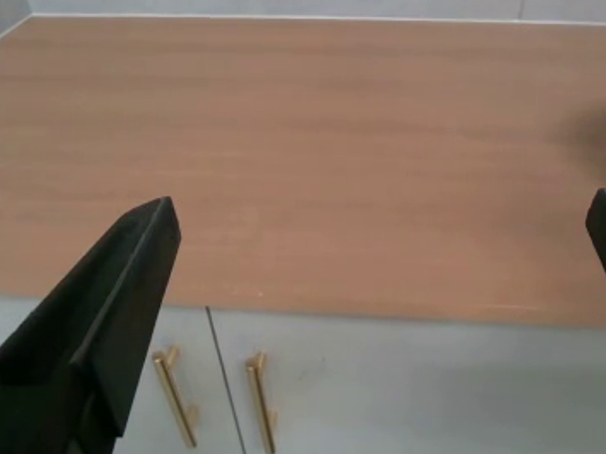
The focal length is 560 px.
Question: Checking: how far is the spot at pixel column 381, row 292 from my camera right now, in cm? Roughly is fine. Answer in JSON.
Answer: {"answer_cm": 42}

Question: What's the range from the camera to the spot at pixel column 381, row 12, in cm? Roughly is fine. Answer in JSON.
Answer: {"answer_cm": 88}

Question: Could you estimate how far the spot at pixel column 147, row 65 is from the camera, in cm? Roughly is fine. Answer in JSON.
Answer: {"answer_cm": 77}

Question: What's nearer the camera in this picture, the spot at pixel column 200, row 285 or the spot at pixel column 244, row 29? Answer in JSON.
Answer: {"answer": "spot at pixel column 200, row 285"}

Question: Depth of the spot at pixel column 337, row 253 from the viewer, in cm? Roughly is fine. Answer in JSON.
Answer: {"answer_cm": 46}

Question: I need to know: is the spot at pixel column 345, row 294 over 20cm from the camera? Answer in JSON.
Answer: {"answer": true}

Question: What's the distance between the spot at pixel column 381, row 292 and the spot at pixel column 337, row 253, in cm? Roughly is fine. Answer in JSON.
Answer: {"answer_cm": 6}

